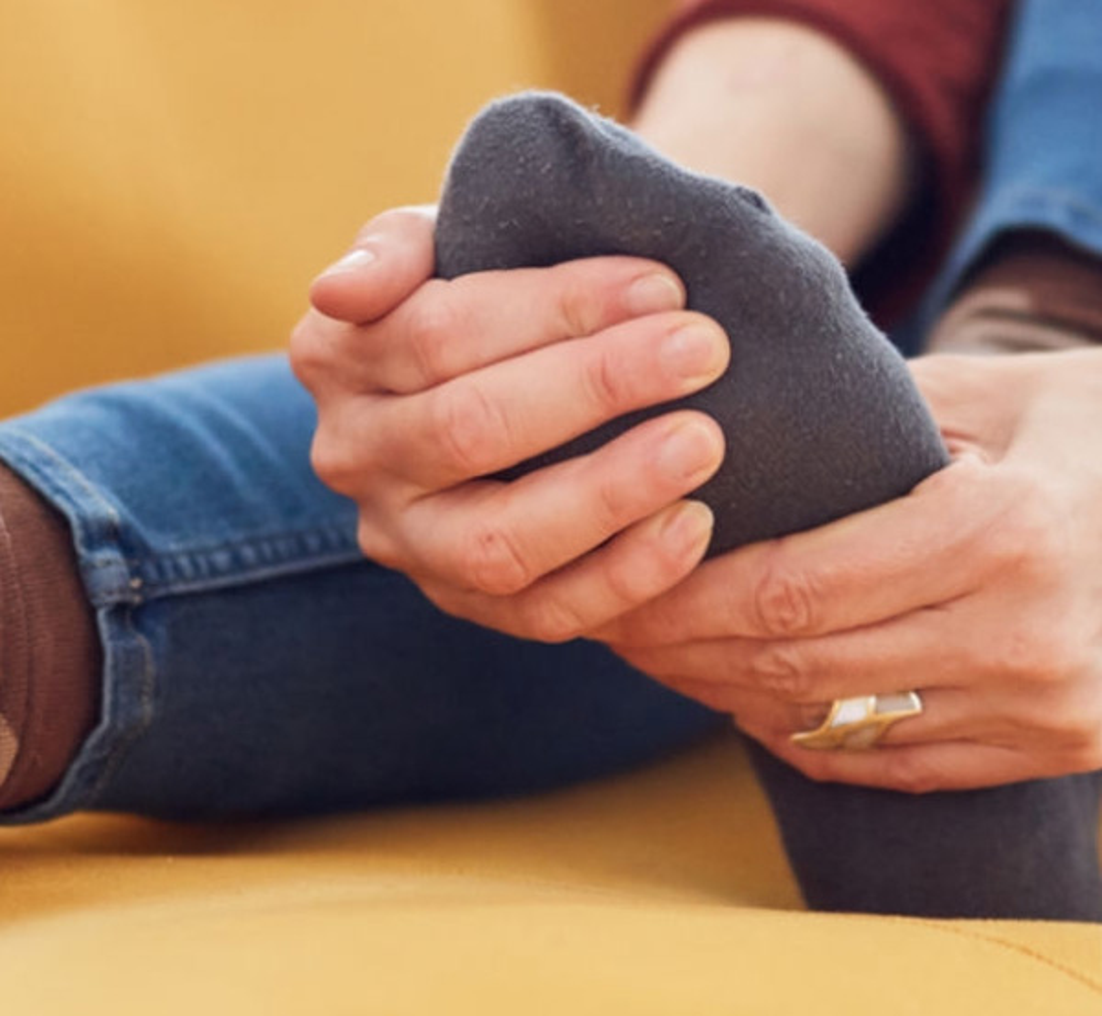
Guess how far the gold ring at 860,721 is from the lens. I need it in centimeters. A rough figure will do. around 55 centimeters
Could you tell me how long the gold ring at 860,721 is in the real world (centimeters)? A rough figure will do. around 3 centimeters
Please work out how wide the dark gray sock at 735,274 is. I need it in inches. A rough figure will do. around 3 inches
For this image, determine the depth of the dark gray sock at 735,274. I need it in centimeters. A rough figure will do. around 51 centimeters
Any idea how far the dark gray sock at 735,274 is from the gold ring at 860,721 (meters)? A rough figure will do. around 0.11 meters
